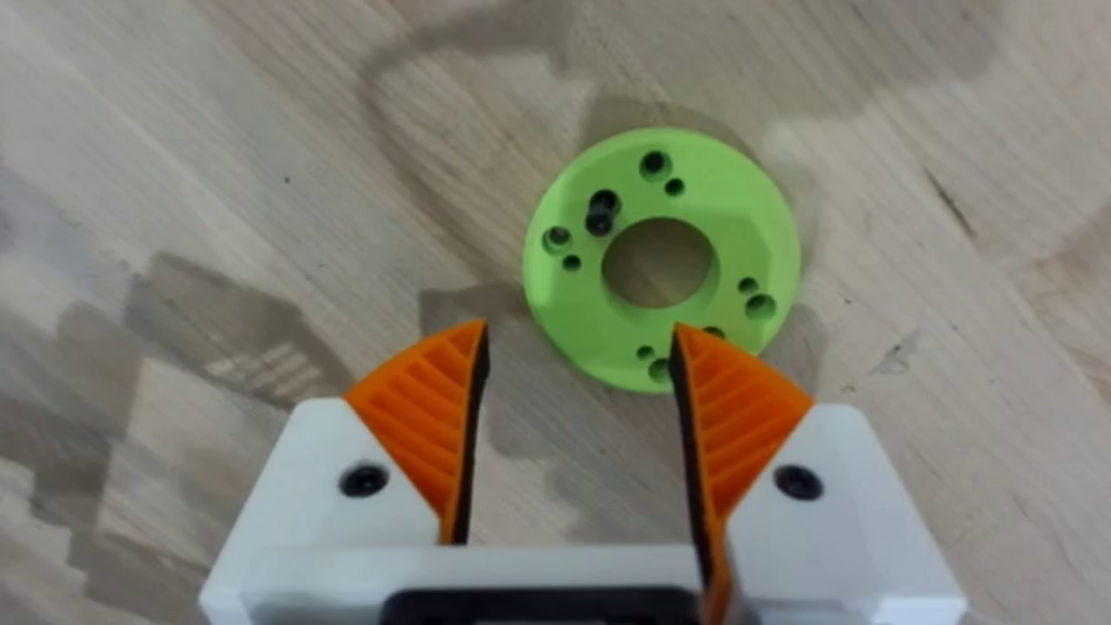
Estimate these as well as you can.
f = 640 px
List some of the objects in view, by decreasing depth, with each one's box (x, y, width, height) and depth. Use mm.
1. green plastic ring: [523, 128, 277, 264], 206 mm
2. black screw: [585, 212, 28, 24], 198 mm
3. black screw: [339, 464, 50, 34], 95 mm
4. black screw: [774, 465, 51, 37], 94 mm

